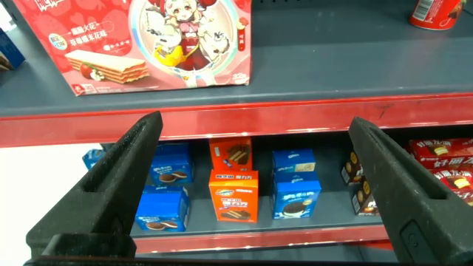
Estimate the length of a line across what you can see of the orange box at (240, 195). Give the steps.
Real size ≈ 9.8 cm
Opposite edges: (211, 195), (257, 196)
Size in the image = √((257 - 211)² + (196 - 195)²) = 46 px
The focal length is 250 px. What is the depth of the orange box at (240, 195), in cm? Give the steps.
Depth = focal length × real size / size in the image = 250 × 9.8 / 46 = 53.3 cm
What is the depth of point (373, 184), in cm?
10.5
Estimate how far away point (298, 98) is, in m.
0.295
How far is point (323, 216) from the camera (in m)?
0.625
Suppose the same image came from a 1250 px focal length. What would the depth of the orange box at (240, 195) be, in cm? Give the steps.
Depth = focal length × real size / size in the image = 1250 × 9.8 / 46 = 266.3 cm
